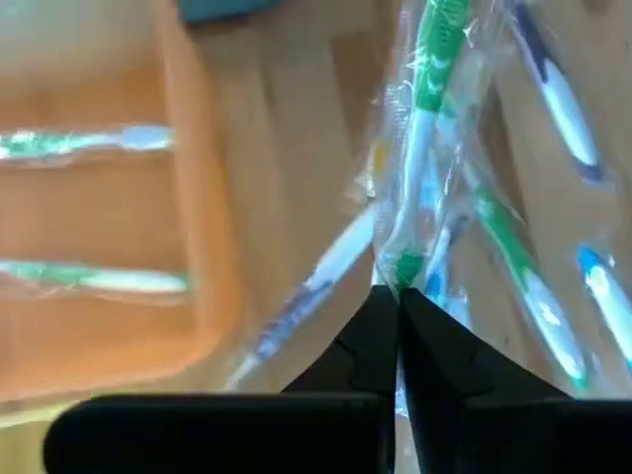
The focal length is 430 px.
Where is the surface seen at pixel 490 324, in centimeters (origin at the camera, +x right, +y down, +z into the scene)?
(9.2, 4.6, 21.7)

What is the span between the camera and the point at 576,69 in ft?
0.73

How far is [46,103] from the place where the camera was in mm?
280

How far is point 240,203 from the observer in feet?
0.82

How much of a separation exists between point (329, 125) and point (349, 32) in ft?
0.19

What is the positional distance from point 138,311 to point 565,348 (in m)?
0.23

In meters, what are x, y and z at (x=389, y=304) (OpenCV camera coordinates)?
(0.016, 0.015, 0.092)

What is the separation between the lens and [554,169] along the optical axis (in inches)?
8.61

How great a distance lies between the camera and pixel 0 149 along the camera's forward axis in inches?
10.57

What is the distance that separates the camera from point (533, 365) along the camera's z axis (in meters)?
0.21

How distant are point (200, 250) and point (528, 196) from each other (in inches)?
7.29

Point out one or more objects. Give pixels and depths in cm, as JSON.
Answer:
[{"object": "green toothbrush", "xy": [427, 92], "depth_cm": 11.3}]

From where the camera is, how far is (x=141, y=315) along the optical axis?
25.2cm

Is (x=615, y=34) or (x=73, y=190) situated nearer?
(x=615, y=34)

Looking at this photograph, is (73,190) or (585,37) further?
(73,190)

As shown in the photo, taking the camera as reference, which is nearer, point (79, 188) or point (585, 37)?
point (585, 37)

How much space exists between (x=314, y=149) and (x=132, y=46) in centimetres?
11.8

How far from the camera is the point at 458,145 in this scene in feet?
0.72
